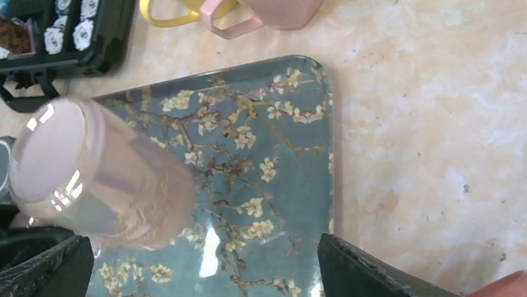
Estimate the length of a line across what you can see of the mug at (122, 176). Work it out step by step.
Real size ≈ 13.0 cm
Opposite edges: (11, 149), (195, 195)
Size in pixels = √((195 - 11)² + (195 - 149)²) = 190 px
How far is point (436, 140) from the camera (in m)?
0.32
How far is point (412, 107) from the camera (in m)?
0.33
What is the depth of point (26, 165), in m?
0.23
